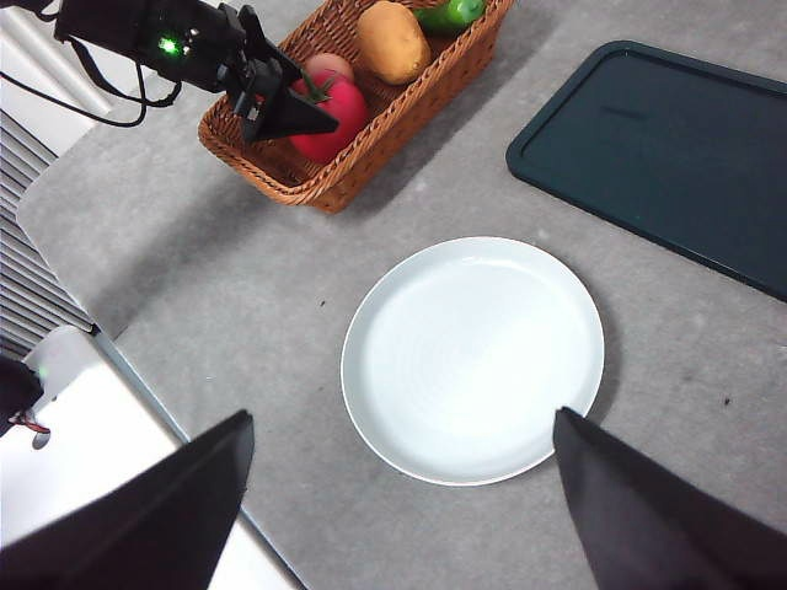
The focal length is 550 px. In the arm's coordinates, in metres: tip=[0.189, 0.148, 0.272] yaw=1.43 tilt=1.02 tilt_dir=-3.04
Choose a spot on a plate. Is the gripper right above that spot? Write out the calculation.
Plate: at (474, 357)
Spot straight below the gripper: (555, 579)
Offset right in the picture: about -0.035 m
Offset up in the picture: about 0.141 m
Picture right, in the arm's axes = (cos(yaw), sin(yaw)) = (cos(1.43), sin(1.43)) = (0.140, 0.990)
Picture up, in the arm's axes = (-sin(yaw), cos(yaw)) = (-0.990, 0.140)
Move = offset right * picture right + offset up * picture up = -0.035 * (0.140, 0.990) + 0.141 * (-0.990, 0.140) = (-0.144, -0.015) m
New position = tip + move = (0.189, 0.148) + (-0.144, -0.015) = (0.045, 0.133) m
Length of the move = sqrt((-0.144)^2 + (-0.015)^2) = 0.145 m
Lined up (within 0.02 m)? 0.145 >= 0.02, so no
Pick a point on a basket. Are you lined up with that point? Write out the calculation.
Basket: at (357, 130)
Spot straight below the gripper: (555, 579)
Offset right in the picture: about -0.113 m
Offset up in the picture: about 0.351 m
Picture right, in the arm's axes = (cos(yaw), sin(yaw)) = (cos(1.43), sin(1.43)) = (0.140, 0.990)
Picture up, in the arm's axes = (-sin(yaw), cos(yaw)) = (-0.990, 0.140)
Move = offset right * picture right + offset up * picture up = -0.113 * (0.140, 0.990) + 0.351 * (-0.990, 0.140) = (-0.363, -0.063) m
New position = tip + move = (0.189, 0.148) + (-0.363, -0.063) = (-0.174, 0.085) m
Length of the move = sqrt((-0.363)^2 + (-0.063)^2) = 0.368 m
Lined up (within 0.02 m)? 0.368 >= 0.02, so no
